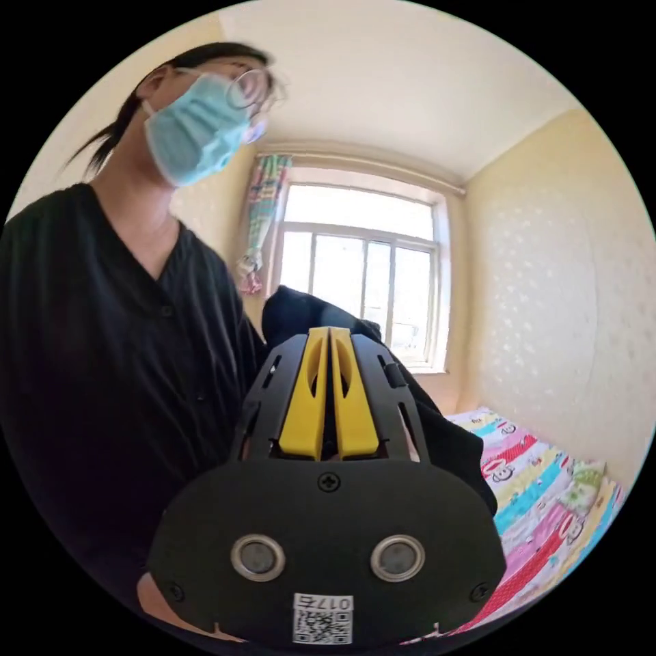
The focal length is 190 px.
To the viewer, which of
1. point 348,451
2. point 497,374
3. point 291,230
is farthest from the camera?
point 291,230

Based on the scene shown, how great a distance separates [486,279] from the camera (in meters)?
1.431

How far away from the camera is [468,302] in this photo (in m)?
1.669

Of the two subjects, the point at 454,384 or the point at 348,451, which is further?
the point at 454,384

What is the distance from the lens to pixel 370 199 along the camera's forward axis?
74.35 inches

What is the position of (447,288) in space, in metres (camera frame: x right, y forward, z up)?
(1.216, 1.718, 0.460)

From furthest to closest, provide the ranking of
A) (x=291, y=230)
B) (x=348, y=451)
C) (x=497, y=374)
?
(x=291, y=230), (x=497, y=374), (x=348, y=451)

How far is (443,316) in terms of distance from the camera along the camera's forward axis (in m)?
1.775

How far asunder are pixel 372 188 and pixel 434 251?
104.7 cm

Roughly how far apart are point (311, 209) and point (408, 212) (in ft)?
3.780

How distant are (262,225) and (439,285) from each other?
6.136 feet

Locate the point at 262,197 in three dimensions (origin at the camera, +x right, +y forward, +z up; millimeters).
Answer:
(-619, 1452, 1268)

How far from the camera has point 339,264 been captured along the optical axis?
1862mm

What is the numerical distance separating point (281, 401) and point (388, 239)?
217.8 cm

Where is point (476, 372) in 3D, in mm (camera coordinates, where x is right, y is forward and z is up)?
(1444, 1522, -377)

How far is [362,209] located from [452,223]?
103.9 centimetres

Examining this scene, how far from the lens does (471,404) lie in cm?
150.9

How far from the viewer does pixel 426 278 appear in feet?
6.337

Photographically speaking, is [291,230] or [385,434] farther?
[291,230]

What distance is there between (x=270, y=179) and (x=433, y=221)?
190.0 centimetres

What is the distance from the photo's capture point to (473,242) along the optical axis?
1574mm

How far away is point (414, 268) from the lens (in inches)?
75.72
